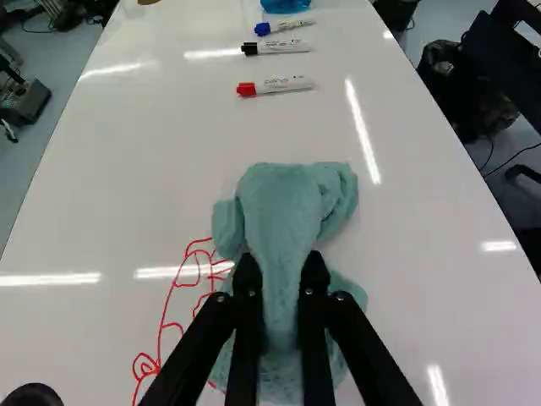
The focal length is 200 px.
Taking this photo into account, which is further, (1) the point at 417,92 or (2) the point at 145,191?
(1) the point at 417,92

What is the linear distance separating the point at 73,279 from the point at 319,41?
51.4 centimetres

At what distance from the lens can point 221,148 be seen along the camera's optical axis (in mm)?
279

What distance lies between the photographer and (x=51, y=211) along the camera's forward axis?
0.254 m

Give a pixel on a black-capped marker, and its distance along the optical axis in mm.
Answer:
(278, 47), 350 mm

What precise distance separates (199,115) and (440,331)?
1.280ft

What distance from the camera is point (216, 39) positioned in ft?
1.278

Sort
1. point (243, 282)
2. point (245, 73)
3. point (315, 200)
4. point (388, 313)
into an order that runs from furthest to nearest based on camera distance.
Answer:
point (245, 73) > point (388, 313) > point (315, 200) > point (243, 282)

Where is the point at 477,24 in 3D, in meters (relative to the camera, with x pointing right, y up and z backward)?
(0.599, 0.565, -0.568)

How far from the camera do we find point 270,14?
0.416 meters

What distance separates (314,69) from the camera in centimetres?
33.5

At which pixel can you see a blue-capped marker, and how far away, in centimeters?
[285,25], 38.3 centimeters

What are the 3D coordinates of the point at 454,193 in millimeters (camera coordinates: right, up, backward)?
(205, 21, -233)

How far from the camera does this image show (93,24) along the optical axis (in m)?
2.128

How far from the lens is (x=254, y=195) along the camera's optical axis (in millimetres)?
154

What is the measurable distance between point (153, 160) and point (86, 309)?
18.9cm

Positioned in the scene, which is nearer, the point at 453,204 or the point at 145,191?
the point at 453,204

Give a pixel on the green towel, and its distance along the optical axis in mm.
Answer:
(283, 207), 154 mm

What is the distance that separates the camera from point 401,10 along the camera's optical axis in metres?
1.276

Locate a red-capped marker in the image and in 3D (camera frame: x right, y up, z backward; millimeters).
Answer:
[275, 85], at (-5, 195, -310)

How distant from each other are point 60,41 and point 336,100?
11.268 ft
